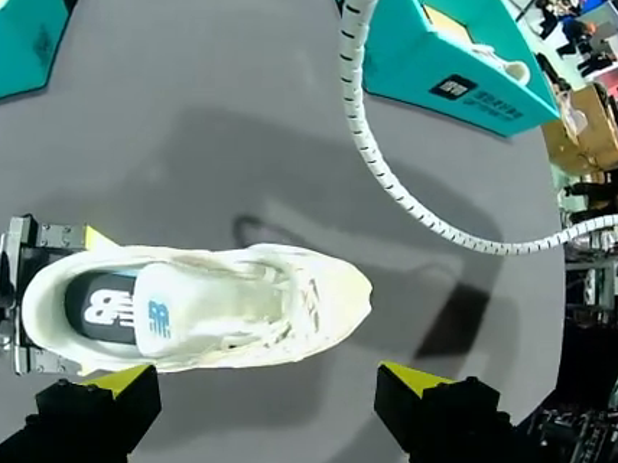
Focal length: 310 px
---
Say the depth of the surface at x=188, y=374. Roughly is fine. 250 mm
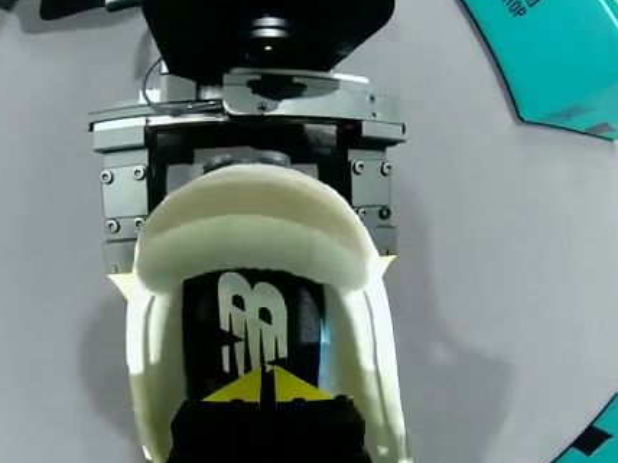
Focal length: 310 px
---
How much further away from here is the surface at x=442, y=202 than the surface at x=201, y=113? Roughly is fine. 77 mm
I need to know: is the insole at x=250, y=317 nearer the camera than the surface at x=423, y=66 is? yes
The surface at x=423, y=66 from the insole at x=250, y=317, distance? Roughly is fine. 212 mm
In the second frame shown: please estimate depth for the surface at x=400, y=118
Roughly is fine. 123 mm
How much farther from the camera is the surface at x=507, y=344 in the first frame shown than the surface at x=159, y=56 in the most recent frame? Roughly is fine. 278 mm
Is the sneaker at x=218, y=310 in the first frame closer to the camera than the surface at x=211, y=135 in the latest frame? no
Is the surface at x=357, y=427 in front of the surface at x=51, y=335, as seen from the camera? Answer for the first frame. no
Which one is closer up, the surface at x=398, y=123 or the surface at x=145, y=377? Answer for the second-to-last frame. the surface at x=145, y=377
